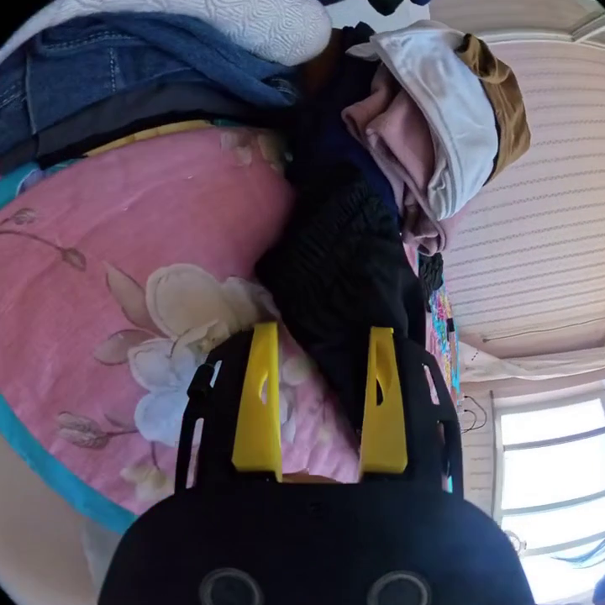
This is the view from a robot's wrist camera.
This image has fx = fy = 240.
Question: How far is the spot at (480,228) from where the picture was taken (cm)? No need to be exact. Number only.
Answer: 145

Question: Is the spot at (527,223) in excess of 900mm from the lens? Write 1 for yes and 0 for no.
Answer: 1

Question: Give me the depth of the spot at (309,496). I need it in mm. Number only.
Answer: 44

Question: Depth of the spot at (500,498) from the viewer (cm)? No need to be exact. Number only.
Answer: 99

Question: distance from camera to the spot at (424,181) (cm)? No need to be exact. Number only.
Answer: 20

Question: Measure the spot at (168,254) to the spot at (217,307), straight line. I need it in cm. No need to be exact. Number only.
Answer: 5

